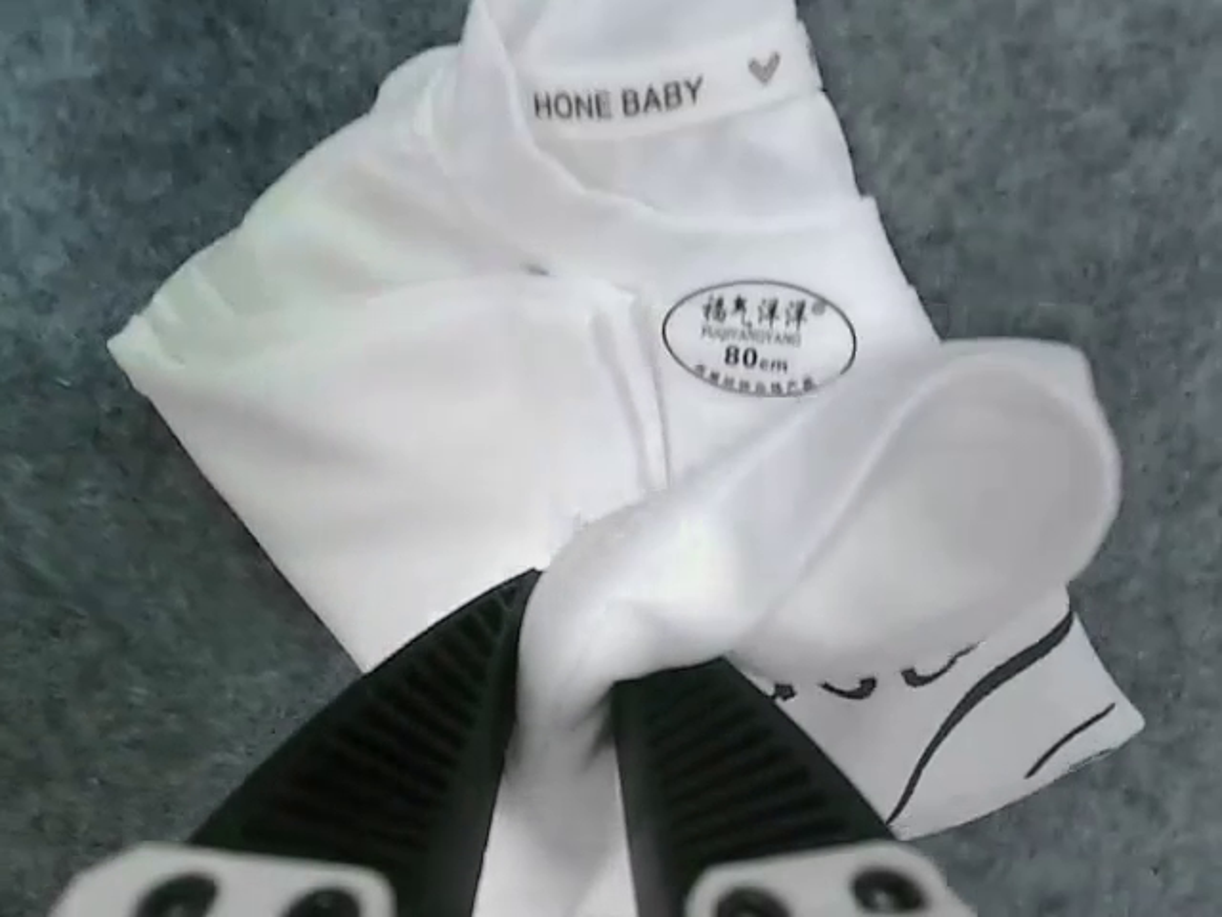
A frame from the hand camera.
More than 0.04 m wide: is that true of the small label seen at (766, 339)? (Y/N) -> N
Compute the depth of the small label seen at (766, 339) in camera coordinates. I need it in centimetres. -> 14.1 cm.
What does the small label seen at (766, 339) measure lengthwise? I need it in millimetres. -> around 31 mm
